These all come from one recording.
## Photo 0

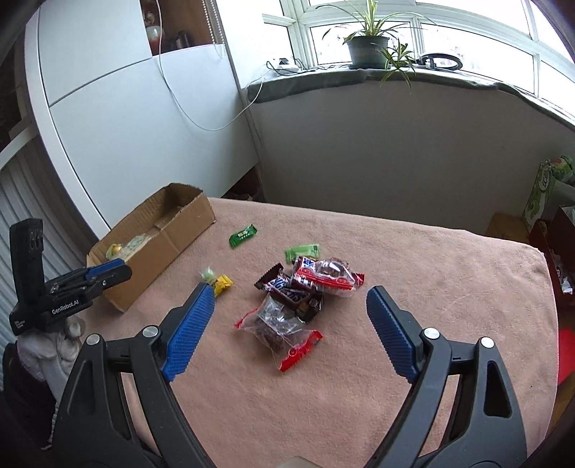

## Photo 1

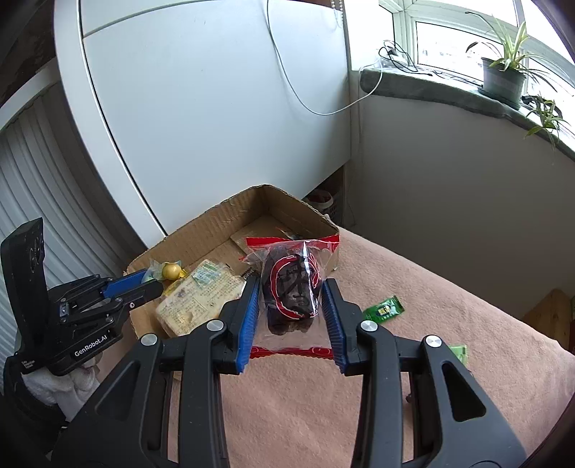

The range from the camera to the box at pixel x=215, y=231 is 32.7 cm.
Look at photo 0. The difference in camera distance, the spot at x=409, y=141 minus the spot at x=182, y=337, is 49.2 cm.
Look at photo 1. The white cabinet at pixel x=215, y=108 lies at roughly 31.6 cm from the camera.
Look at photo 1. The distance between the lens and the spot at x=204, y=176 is 35.7 cm.
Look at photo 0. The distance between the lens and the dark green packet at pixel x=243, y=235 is 34.0 cm.
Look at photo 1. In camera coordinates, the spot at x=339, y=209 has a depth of 87.7 cm.
